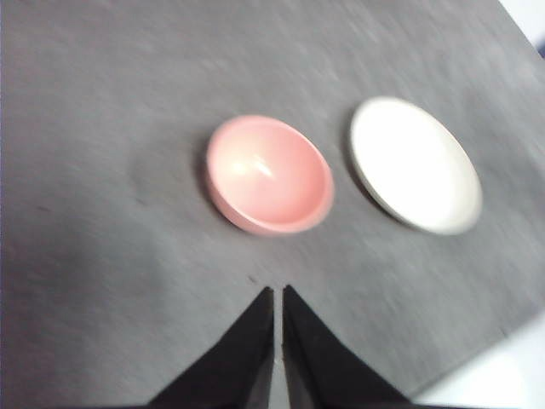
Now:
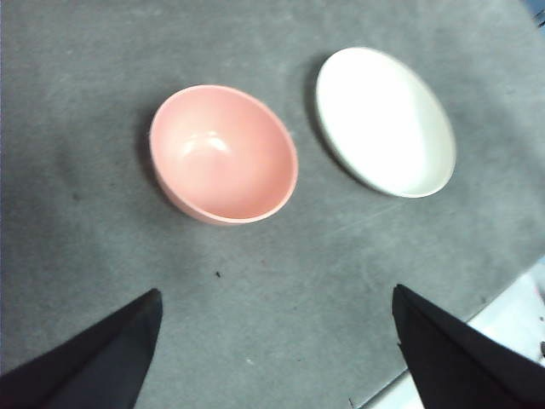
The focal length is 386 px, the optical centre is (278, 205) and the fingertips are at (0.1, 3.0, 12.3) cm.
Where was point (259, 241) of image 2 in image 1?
[290, 254]
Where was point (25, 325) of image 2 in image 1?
[88, 303]
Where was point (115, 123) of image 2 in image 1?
[178, 147]
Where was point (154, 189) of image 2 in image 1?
[205, 202]
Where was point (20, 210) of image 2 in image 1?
[94, 208]
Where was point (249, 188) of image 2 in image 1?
[287, 207]
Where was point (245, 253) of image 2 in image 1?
[277, 263]
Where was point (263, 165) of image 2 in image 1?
[302, 189]
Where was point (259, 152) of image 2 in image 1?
[299, 178]
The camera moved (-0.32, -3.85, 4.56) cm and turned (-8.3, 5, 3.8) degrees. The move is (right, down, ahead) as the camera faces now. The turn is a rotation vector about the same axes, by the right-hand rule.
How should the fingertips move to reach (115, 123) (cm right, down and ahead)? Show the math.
Match in image 1: (178, 147)
Lens distortion: small
With the camera's turn undone = (178, 147) rotated by (8.3, -5, -3.8) degrees = (131, 94)
Parallax in y = 94 - 123 = -29 px
Pixels from centre = 94 - 205 = -111 px
Depth = (focal length * move down - pixels from centre * move ahead) / parallax = (386 * (-3.85) - (-111) * 4.56) / (-29) = (-1486.1 - (-506.16)) / (-29) = -979.94 / (-29) = 33.8 cm
Right of the camera = (x - centre x) * depth / focal length = (115 - 278) * 33.8 / 386 = -14.3 cm
Down from the camera = (y - centre y) * depth / focal length = (123 - 205) * 33.8 / 386 = -7.2 cm
From the fingertips = (right, down, depth) - fingertips = (-14.3, -7.2, 33.8) - (0.1, 3.0, 12.3) = (-14.4, -10.2, 21.5) cm
If I closed now, would that point be between the fingertips? no
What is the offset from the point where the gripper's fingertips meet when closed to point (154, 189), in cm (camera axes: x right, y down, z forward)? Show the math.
Match in image 1: (205, 202)
Lens distortion: small
With the camera's turn undone = (205, 202) rotated by (8.3, -5, -3.8) degrees = (166, 151)
Parallax in y = 151 - 189 = -38 px
Pixels from centre = 151 - 205 = -54 px
Depth = (focal length * move down - pixels from centre * move ahead) / parallax = (386 * (-3.85) - (-54) * 4.56) / (-38) = (-1486.1 - (-246.24)) / (-38) = -1239.86 / (-38) = 32.6 cm
Right of the camera = (x - centre x) * depth / focal length = (154 - 278) * 32.6 / 386 = -10.5 cm
Down from the camera = (y - centre y) * depth / focal length = (189 - 205) * 32.6 / 386 = -1.4 cm
From the fingertips = (right, down, depth) - fingertips = (-10.5, -1.4, 32.6) - (0.1, 3.0, 12.3) = (-10.6, -4.4, 20.3) cm
If I closed now, would that point be between the fingertips? no
